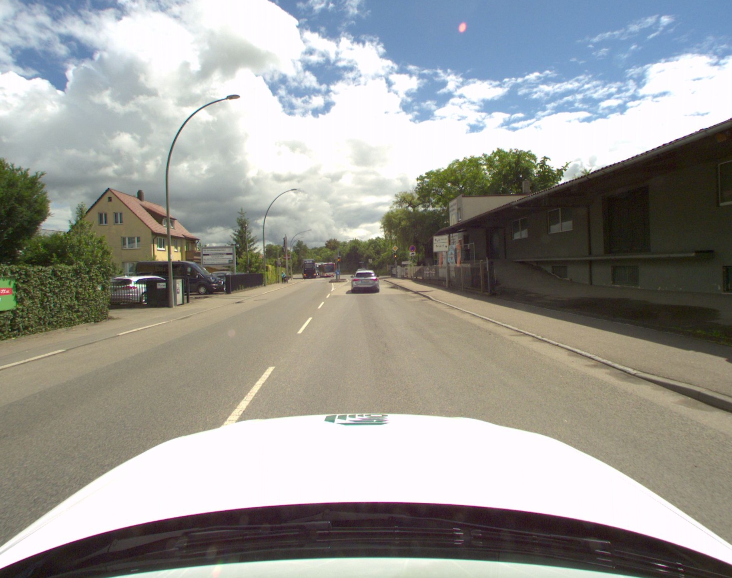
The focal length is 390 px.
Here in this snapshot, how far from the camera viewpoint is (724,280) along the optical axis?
40.2 feet

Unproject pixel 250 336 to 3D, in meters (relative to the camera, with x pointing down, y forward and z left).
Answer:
(1.11, 9.27, 2.79)

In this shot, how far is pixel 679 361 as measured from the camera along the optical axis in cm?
592

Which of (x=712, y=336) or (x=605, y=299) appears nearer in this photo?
(x=712, y=336)

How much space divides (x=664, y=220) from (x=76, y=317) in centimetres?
2013

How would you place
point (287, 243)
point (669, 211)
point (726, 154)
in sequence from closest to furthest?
point (726, 154), point (669, 211), point (287, 243)

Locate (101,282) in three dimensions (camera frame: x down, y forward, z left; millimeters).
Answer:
(-241, 13019, 9150)

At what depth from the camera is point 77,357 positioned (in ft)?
25.7

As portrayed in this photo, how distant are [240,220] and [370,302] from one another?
34111 millimetres

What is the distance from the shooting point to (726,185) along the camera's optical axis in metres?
12.1

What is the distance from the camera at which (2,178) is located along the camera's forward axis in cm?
890

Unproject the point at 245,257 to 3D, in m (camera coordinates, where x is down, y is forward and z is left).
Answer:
(-3.35, 39.93, 12.72)

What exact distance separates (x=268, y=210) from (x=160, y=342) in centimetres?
3198

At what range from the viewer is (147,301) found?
17819mm

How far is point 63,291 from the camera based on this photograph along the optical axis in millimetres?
11249

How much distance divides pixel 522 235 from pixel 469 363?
21959 millimetres

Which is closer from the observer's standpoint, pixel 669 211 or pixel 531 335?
pixel 531 335

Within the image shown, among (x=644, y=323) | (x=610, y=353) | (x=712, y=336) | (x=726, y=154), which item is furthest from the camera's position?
(x=726, y=154)

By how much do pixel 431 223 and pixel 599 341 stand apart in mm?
46809

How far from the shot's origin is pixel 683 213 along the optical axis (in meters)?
13.4

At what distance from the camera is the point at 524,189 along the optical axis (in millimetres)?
39429

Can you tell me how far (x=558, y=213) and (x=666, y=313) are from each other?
13108 mm
